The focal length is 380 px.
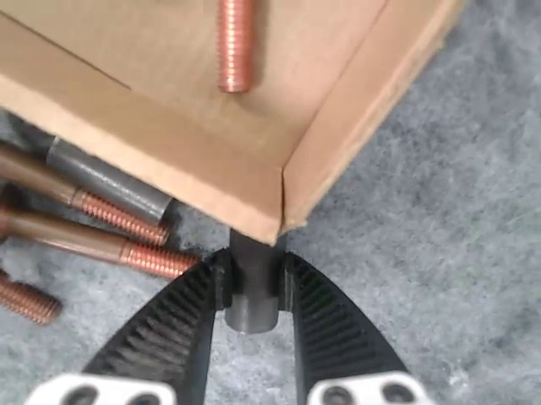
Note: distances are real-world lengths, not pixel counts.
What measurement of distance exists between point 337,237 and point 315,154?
0.048m

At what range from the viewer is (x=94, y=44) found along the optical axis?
112 millimetres

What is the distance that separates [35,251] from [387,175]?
124mm

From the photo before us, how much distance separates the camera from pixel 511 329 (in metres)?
0.142

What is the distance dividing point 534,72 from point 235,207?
10.2 cm

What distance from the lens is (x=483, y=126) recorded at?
122 mm

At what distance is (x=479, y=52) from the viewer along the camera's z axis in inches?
4.53

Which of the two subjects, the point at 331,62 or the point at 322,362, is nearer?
the point at 322,362

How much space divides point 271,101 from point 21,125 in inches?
3.14

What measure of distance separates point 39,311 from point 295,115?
0.368 feet

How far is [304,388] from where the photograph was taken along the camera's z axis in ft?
0.258

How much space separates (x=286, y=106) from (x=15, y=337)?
0.133 metres

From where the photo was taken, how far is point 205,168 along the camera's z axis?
90 mm

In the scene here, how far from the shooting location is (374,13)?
109mm

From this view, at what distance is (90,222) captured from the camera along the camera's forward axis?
0.434 feet

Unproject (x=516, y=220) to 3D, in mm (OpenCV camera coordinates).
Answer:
(86, 8, 131)

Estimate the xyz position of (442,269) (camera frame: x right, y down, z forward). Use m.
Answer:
(0.063, 0.025, 0.137)

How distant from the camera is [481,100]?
0.392 ft

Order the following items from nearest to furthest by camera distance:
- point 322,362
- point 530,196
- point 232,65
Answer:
point 322,362
point 232,65
point 530,196

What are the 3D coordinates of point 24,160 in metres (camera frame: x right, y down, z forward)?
(-0.075, -0.012, 0.120)

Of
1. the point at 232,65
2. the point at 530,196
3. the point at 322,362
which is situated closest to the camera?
the point at 322,362

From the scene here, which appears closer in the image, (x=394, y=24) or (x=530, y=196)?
(x=394, y=24)

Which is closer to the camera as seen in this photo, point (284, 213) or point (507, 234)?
point (284, 213)
